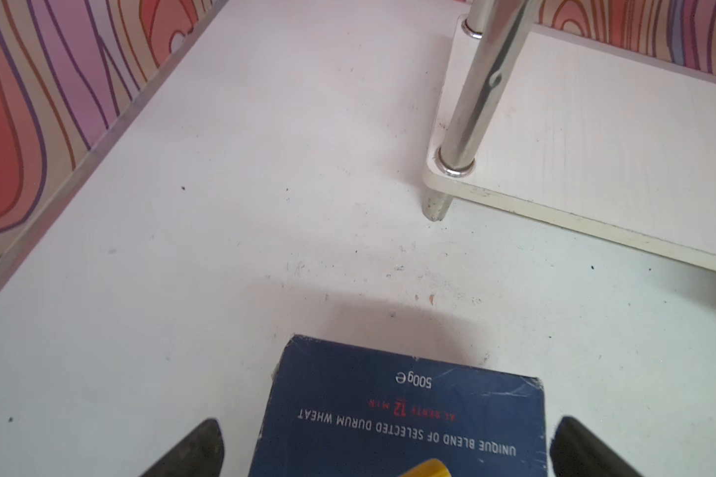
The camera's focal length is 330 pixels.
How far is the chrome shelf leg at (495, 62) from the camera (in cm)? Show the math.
Actual size ≈ 2.1 cm
Endpoints: (474, 55), (512, 68)
Size in the image = √((512 − 474)² + (68 − 55)²) = 40 px
Depth = focal length × actual size ÷ size in the image = 330 × 2.1 ÷ 40 = 17.3 cm
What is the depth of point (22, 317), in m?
0.231
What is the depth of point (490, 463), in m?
0.160
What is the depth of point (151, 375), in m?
0.225
